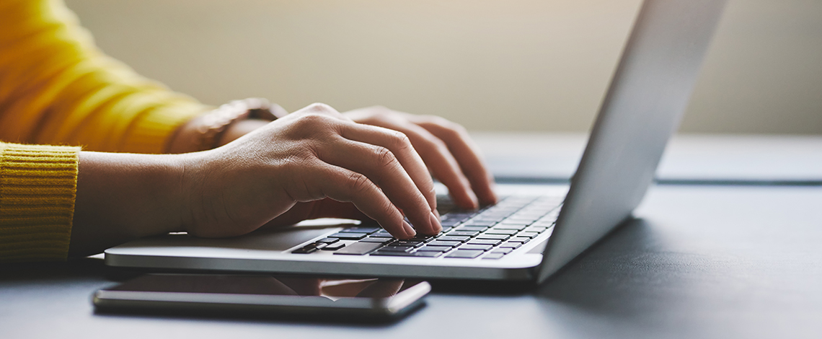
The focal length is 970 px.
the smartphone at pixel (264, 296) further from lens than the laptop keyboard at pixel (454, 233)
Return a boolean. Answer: false
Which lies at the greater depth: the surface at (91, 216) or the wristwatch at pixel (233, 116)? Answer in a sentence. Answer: Given the surface at (91, 216) and the wristwatch at pixel (233, 116), the farther one from the lens is the wristwatch at pixel (233, 116).
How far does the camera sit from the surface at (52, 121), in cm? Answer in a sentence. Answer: The range from the camera to the surface at (52, 121) is 82.2 cm.
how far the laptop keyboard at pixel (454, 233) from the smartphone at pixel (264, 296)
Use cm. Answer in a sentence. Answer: The smartphone at pixel (264, 296) lies at a distance from the laptop keyboard at pixel (454, 233) of about 14.6 cm.
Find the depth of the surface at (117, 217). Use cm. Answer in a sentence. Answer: Relative to the camera, the surface at (117, 217) sits at a depth of 50.3 cm.
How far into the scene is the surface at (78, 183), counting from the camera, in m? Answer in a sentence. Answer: The camera sees the surface at (78, 183) at a depth of 0.505 m.
